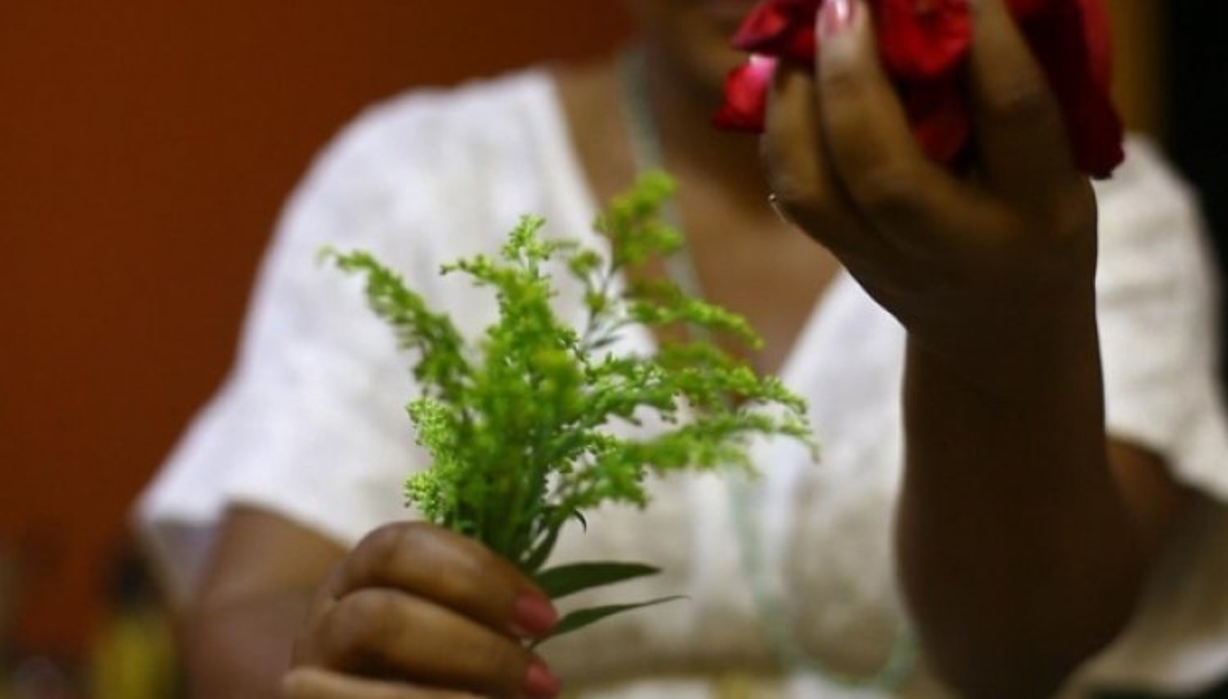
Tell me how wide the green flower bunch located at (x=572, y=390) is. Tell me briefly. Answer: 4.7in wide.
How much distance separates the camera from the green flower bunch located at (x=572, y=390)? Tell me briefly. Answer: About 31.3in from the camera.
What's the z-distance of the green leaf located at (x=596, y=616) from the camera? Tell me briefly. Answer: Looks like 35.3in.
